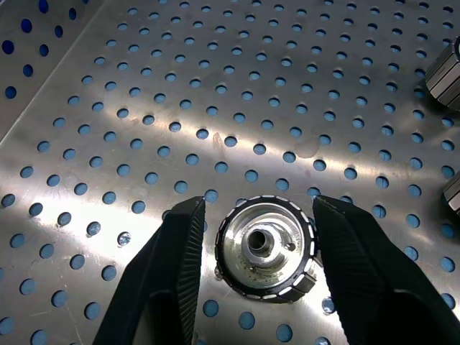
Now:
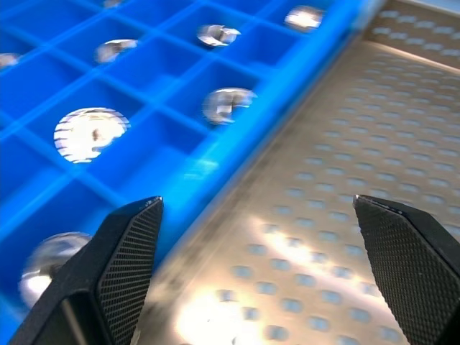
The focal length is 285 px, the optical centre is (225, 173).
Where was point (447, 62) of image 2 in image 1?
out of view
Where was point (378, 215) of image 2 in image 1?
on the gripper
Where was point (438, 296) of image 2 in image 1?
on the gripper
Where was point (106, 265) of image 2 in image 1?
on the gripper
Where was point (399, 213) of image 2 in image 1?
on the gripper
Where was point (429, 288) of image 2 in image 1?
on the gripper
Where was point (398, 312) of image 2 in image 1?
on the gripper
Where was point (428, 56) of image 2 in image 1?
out of view
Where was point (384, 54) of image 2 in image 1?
out of view
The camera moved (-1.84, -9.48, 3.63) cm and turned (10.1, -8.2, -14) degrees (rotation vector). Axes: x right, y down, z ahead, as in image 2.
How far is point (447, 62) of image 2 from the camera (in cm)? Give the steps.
Match in image 1: out of view, so can't triangulate
Depth ≈ 26.9 cm
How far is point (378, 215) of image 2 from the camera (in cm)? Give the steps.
Match in image 1: it moves with the camera, so can't triangulate
Depth ≈ 8.8 cm
